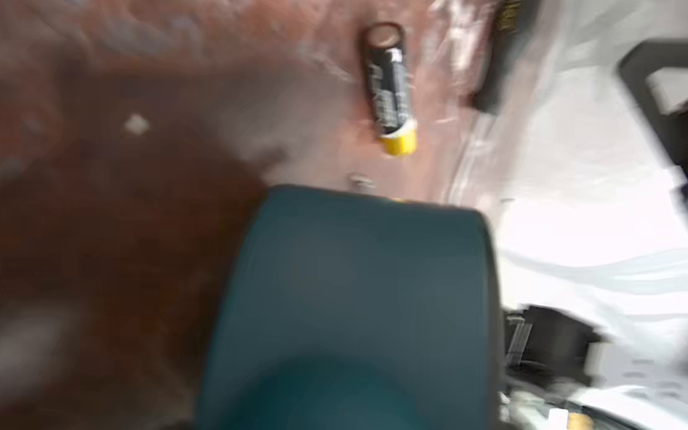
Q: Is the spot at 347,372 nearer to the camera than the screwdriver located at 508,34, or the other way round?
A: spot at 347,372
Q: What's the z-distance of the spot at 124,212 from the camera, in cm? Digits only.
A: 7.6
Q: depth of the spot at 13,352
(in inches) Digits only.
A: 2.6
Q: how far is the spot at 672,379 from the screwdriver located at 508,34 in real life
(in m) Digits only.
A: 0.372
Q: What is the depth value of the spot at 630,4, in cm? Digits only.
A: 61.0
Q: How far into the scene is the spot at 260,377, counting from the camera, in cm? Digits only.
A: 7.9
